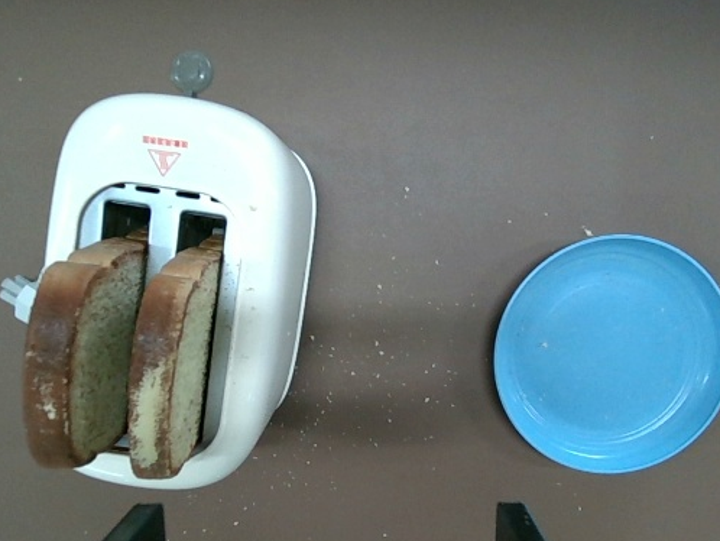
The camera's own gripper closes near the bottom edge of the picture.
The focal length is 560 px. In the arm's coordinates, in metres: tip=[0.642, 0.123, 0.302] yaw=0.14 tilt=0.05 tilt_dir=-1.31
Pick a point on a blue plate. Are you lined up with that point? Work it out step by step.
Blue plate: pixel (615, 346)
Going straight down, the gripper lands at: (353, 327)
Offset right in the picture ≈ 0.221 m
Offset up in the picture ≈ -0.019 m
Picture right, in the arm's axes = (cos(yaw), sin(yaw)) = (cos(0.14), sin(0.14)) = (0.990, 0.140)
Picture up, in the arm's axes = (-sin(yaw), cos(yaw)) = (-0.140, 0.990)
Move = offset right * picture right + offset up * picture up = 0.221 * (0.990, 0.140) + (-0.019) * (-0.140, 0.990) = (0.221, 0.012) m
New position = tip + move = (0.642, 0.123) + (0.221, 0.012) = (0.863, 0.135) m
Distance to move = sqrt(0.221^2 + 0.012^2) = 0.221 m
Lined up (within 0.02 m)? 0.221 >= 0.02, so no
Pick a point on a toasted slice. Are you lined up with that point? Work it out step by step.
Toasted slice: pixel (84, 310)
Going straight down, the gripper lands at: (353, 327)
Offset right in the picture ≈ -0.111 m
Offset up in the picture ≈ 0.050 m
Picture right, in the arm's axes = (cos(yaw), sin(yaw)) = (cos(0.14), sin(0.14)) = (0.990, 0.140)
Picture up, in the arm's axes = (-sin(yaw), cos(yaw)) = (-0.140, 0.990)
Move = offset right * picture right + offset up * picture up = -0.111 * (0.990, 0.140) + 0.050 * (-0.140, 0.990) = (-0.117, 0.034) m
New position = tip + move = (0.642, 0.123) + (-0.117, 0.034) = (0.525, 0.157) m
Distance to move = sqrt((-0.117)^2 + 0.034^2) = 0.122 m
Lined up (within 0.02 m)? 0.122 >= 0.02, so no
